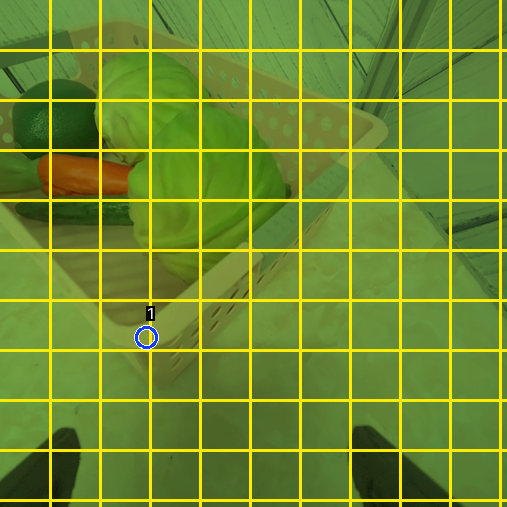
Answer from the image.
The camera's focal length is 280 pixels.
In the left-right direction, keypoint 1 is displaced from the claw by 2.2 centimeters to the left.
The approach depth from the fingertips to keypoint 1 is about 0.8 centimeters.
